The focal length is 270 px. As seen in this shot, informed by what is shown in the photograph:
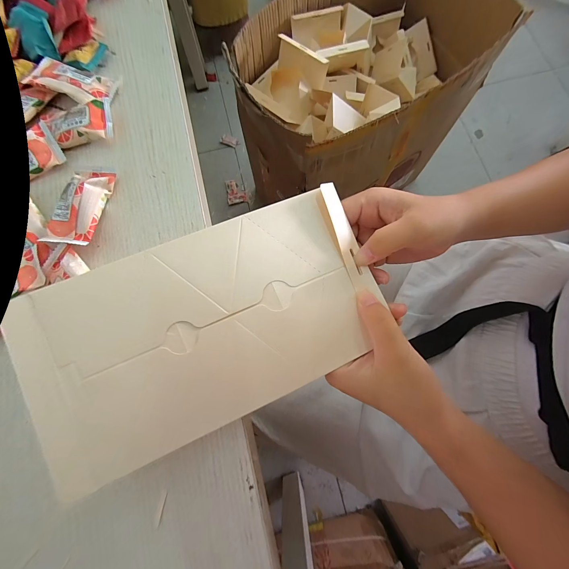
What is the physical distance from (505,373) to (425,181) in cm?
98.9

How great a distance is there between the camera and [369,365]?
19.2 centimetres

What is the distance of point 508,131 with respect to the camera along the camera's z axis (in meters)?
1.047

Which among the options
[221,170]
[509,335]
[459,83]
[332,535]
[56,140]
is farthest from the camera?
[221,170]

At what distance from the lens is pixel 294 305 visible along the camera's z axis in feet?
0.641

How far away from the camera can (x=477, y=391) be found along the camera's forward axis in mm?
306

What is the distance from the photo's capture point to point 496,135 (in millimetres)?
1045

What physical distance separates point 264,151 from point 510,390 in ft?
2.054

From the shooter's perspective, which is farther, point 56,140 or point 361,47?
point 361,47

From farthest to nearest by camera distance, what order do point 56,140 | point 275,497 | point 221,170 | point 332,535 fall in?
point 221,170
point 275,497
point 332,535
point 56,140

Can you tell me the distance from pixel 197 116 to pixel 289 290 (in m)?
1.167

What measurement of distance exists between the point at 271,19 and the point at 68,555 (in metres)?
0.855

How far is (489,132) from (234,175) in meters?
0.991

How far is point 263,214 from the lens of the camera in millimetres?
201

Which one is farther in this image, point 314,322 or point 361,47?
point 361,47

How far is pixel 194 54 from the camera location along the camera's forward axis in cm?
107.0

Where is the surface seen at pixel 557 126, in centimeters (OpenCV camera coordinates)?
(104.5, -60.7, 105.0)

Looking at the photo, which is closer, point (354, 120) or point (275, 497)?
point (354, 120)

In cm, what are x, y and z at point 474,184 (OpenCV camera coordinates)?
(73.2, -38.6, 105.4)

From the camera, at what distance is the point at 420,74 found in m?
0.761

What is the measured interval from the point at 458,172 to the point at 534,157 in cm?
26.7

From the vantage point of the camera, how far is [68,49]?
267mm

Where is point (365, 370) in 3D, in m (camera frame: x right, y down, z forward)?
(0.057, 0.060, 0.191)
